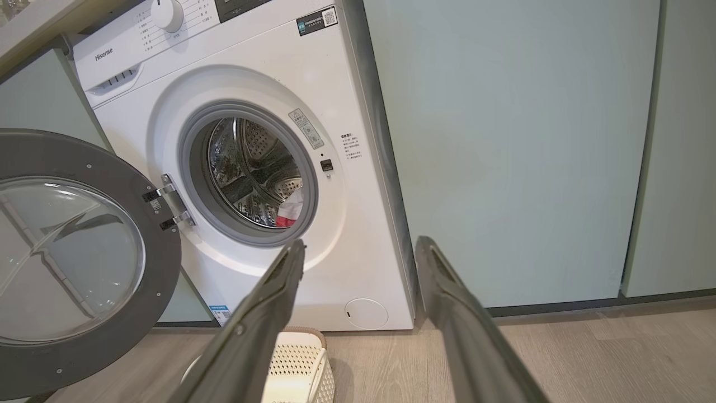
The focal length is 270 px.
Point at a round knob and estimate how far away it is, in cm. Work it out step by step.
Pixel: (170, 17)
Opposite edges: (152, 16), (183, 16)
Apparent size = 183 - 152 = 31 px
Actual size ~ 5.8 cm
Depth = focal length * actual size / apparent size = 270 * 5.8 / 31 = 50.5 cm
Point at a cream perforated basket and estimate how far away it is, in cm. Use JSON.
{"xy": [299, 379], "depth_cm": 65.2}
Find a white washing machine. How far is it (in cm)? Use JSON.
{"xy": [232, 87], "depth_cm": 52.0}
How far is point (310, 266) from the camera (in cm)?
66.2
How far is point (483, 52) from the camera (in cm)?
42.7
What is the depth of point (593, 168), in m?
0.47
